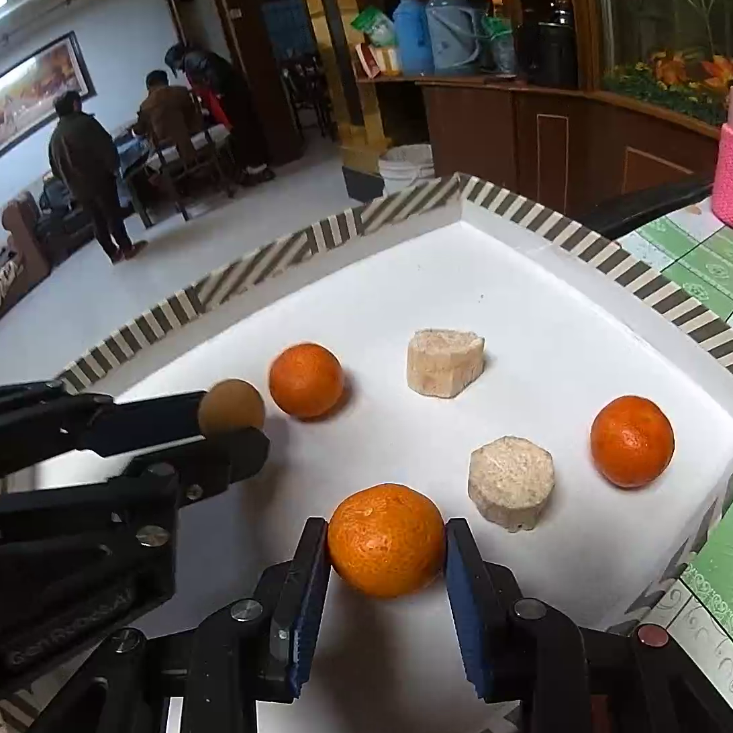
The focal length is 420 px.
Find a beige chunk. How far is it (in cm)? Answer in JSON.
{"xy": [511, 475], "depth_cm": 12.8}
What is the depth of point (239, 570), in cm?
14.0
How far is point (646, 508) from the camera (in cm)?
13.0
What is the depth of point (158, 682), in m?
0.062
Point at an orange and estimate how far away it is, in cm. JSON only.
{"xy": [384, 535], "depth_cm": 10.4}
